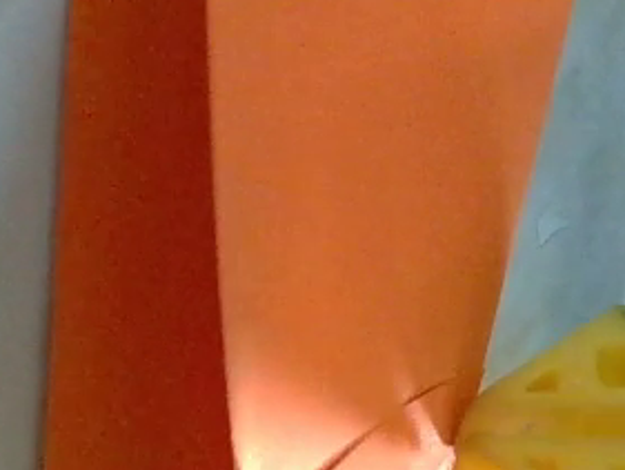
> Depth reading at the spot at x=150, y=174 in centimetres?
8.4 cm
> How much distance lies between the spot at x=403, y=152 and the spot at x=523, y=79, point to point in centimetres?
3.5 cm
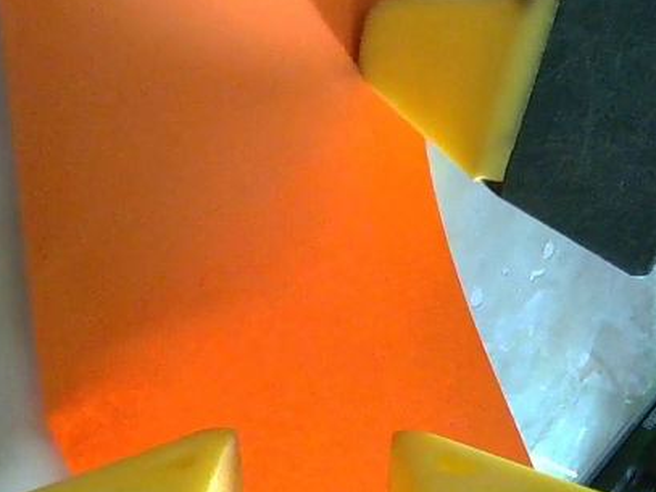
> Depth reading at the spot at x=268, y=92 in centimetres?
11.6 cm
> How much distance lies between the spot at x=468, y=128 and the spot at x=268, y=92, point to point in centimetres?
3.7 cm
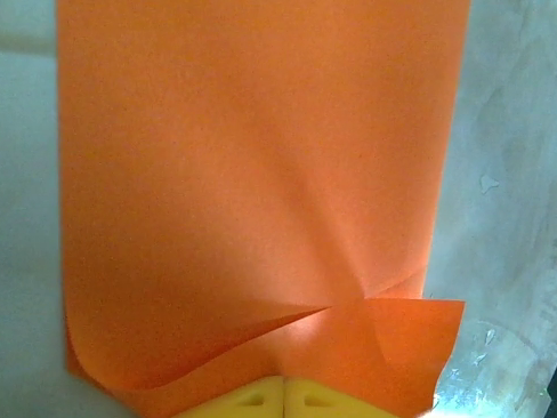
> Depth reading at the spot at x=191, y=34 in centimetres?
6.6 cm
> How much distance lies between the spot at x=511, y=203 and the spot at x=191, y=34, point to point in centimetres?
15.0 cm
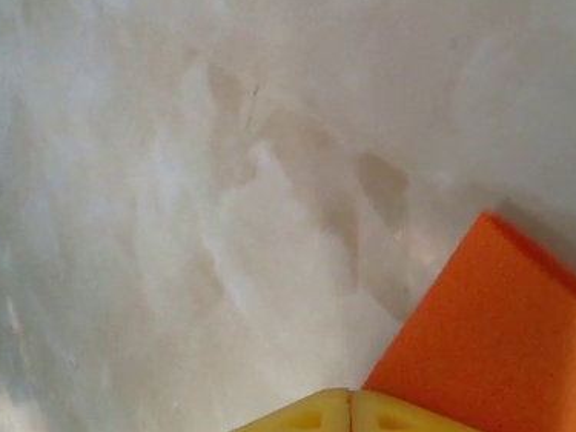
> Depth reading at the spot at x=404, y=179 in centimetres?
8.3 cm
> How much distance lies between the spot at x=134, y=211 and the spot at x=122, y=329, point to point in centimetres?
3.2 cm
